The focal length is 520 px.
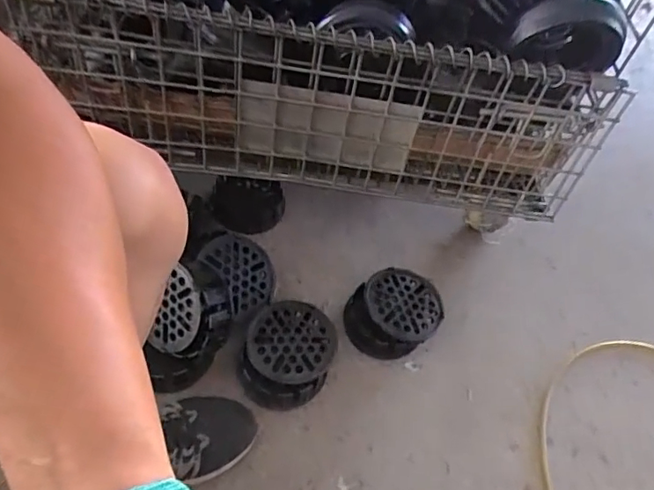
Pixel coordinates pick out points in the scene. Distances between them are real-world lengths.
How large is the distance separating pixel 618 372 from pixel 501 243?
290 mm

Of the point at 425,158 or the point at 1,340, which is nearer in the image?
the point at 1,340

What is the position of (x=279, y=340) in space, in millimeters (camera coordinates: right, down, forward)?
(-70, 141, 779)

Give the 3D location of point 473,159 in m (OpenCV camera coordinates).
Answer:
(0.212, -0.123, 0.745)

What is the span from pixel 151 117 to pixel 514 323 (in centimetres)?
66.2

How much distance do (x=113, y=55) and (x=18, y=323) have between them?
1.667 feet

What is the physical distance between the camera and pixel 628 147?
1.125 m

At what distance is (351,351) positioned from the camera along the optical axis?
0.841 m

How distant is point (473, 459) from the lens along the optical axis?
74.2 centimetres

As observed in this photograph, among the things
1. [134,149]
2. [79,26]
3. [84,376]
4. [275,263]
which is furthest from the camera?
[275,263]

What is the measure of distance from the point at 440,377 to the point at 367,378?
12.1cm

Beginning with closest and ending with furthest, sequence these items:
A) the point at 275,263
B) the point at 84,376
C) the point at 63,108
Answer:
1. the point at 84,376
2. the point at 63,108
3. the point at 275,263

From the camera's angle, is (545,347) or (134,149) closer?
(134,149)

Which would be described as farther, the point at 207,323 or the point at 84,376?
the point at 207,323

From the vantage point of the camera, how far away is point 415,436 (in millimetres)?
741

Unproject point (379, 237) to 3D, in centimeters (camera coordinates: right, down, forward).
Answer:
(9.6, -1.5, 94.8)

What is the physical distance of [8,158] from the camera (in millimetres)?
262

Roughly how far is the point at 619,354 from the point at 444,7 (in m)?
0.642

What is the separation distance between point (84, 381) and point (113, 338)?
2.4 cm

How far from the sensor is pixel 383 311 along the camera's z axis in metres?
0.812

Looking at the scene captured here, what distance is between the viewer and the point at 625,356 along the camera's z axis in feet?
2.856

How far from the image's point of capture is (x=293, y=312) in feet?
2.630

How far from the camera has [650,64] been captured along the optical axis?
4.722 ft
